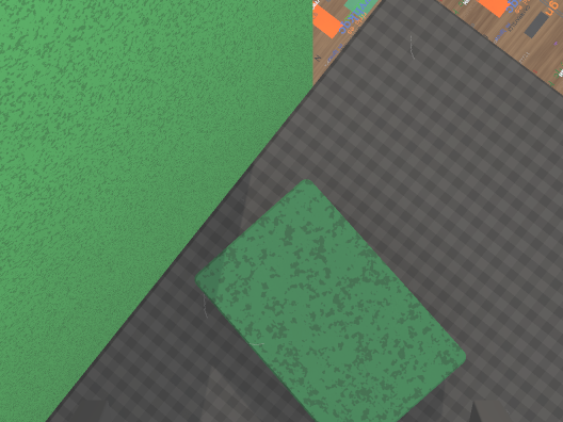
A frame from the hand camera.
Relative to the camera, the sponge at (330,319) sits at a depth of 0.243 m.
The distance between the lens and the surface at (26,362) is 0.440 m.
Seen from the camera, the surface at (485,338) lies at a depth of 0.270 m.
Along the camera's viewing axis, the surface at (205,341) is 0.278 m out.
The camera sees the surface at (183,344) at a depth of 0.278 m.
